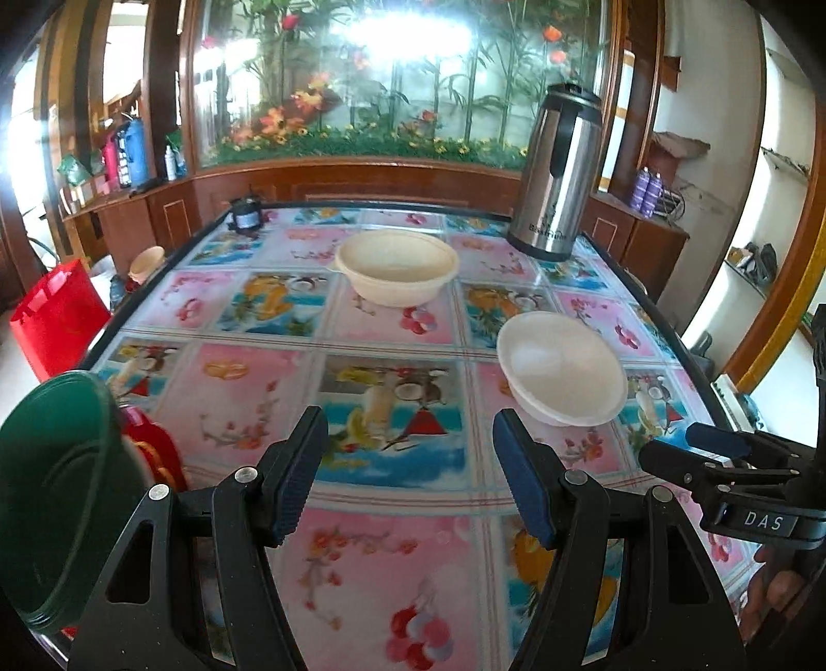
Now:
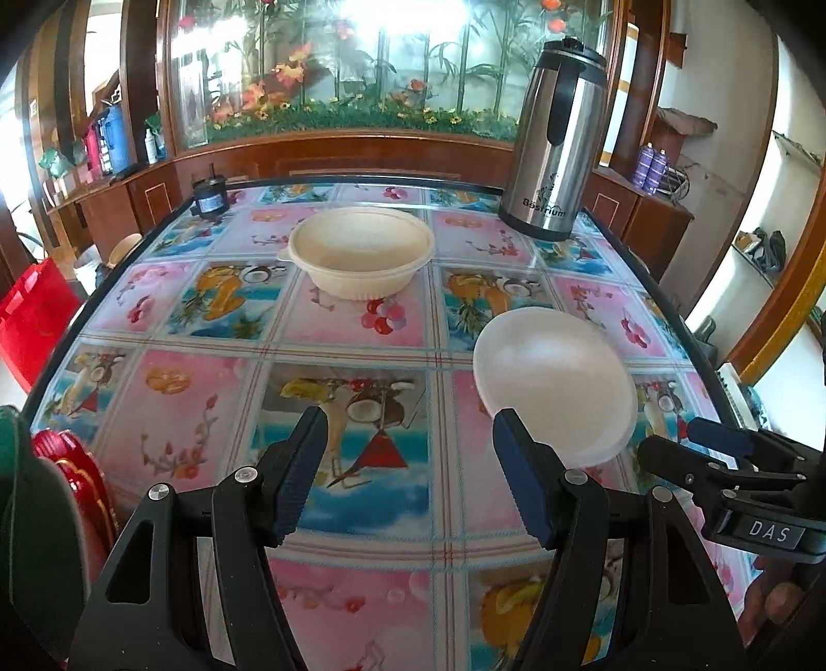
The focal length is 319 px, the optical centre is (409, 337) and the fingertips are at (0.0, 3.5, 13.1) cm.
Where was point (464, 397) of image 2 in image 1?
[488, 383]
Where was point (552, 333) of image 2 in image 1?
[557, 333]
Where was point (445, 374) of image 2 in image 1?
[472, 365]
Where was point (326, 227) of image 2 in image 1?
[365, 247]
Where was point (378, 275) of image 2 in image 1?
[413, 288]
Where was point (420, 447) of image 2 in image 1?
[456, 419]
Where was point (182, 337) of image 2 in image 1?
[237, 334]
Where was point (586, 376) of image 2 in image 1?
[586, 368]
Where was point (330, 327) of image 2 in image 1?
[372, 328]
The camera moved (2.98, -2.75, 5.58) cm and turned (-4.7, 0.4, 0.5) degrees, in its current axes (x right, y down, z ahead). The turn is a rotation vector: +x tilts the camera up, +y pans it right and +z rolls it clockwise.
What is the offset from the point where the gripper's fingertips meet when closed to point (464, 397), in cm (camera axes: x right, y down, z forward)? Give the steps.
Same point in image 1: (488, 383)
Lens distortion: small
With the camera's turn undone = (488, 383) rotated by (4.7, -0.4, -0.5) degrees = (485, 356)
Shift in y = 356 - 397 = -41 px
Pixels from centre = 356 - 337 = 19 px
Depth = (focal length * move down - pixels from centre * move ahead) / shift = (319 * (-2.75) - 19 * 5.58) / (-41) = (-877.25 - 106.02) / (-41) = -983.27 / (-41) = 24.0 cm
Right of the camera ~ 4.3 cm
Down from the camera ~ 4.6 cm
Offset = (right, down, depth) - fingertips = (4.3, 4.6, 24.0) - (0.0, 3.5, 13.1) = (4.3, 1.1, 10.9) cm
Between the fingers? no
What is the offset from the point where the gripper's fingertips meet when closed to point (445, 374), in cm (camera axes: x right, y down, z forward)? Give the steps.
Same point in image 1: (472, 365)
Lens distortion: small
With the camera's turn undone = (472, 365) rotated by (4.7, -0.4, -0.5) degrees = (470, 338)
Shift in y = 338 - 374 = -36 px
Pixels from centre = 338 - 337 = 1 px
Depth = (focal length * move down - pixels from centre * move ahead) / shift = (319 * (-2.75) - 1 * 5.58) / (-36) = (-877.25 - 5.58) / (-36) = -882.83 / (-36) = 24.5 cm
Right of the camera = (x - centre x) * depth / focal length = (445 - 409) * 24.5 / 319 = 2.8 cm
Down from the camera = (y - centre y) * depth / focal length = (374 - 337) * 24.5 / 319 = 2.8 cm
Offset = (right, down, depth) - fingertips = (2.8, 2.8, 24.5) - (0.0, 3.5, 13.1) = (2.8, -0.7, 11.4) cm
Between the fingers? no
